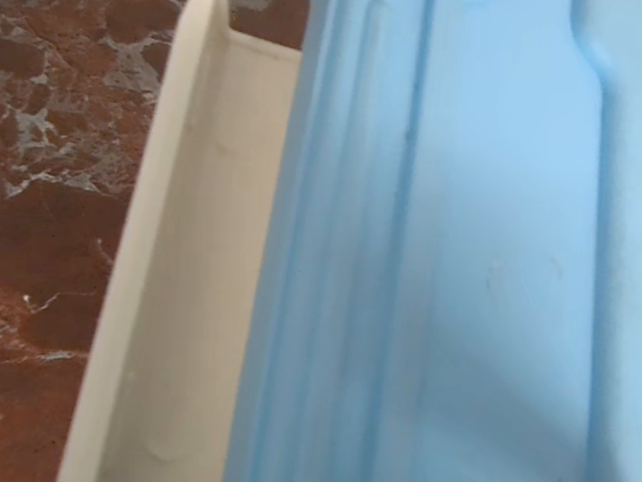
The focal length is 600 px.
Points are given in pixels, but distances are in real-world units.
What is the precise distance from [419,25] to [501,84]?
0.018m

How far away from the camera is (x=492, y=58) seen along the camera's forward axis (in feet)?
0.346

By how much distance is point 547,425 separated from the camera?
91mm

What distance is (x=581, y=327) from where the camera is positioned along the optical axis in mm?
98

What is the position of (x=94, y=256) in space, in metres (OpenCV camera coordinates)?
(-0.082, 0.005, 0.249)

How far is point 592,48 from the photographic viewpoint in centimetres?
11.3

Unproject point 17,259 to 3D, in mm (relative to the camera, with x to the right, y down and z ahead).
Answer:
(-104, 6, 240)

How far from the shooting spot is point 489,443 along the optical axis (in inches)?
3.45

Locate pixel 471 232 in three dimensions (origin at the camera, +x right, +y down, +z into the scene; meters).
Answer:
(0.025, -0.001, 0.096)

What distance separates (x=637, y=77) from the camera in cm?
11.5

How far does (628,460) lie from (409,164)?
0.059 metres

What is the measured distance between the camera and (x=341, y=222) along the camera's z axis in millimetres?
89

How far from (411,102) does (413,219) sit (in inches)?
0.72

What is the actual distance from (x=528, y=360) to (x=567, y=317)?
11 millimetres

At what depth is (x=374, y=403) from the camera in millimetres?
85

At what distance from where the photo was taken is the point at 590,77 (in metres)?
0.111
